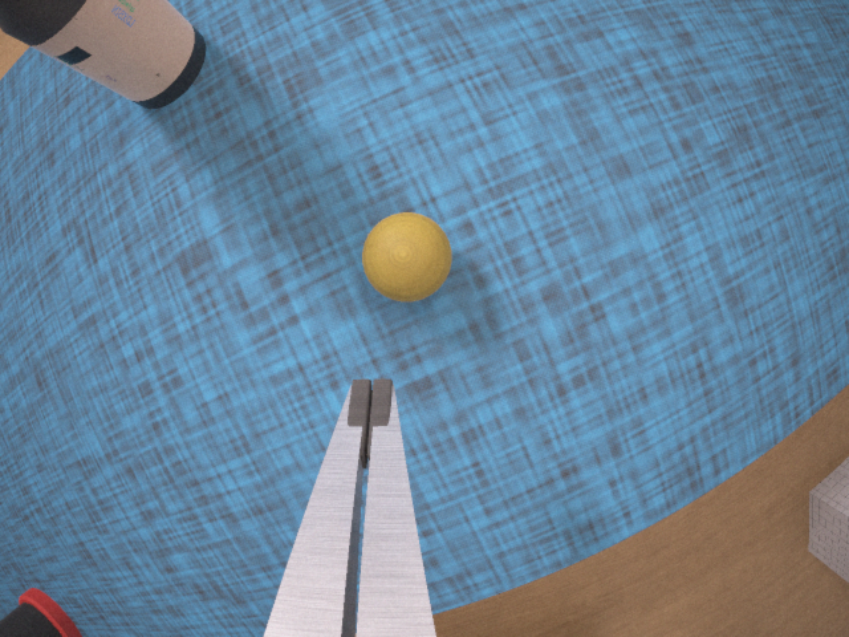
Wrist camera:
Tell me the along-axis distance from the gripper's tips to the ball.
0.057 m

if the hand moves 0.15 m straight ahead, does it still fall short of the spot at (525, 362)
No

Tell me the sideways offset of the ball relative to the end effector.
0.010 m right

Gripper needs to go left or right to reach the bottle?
Left

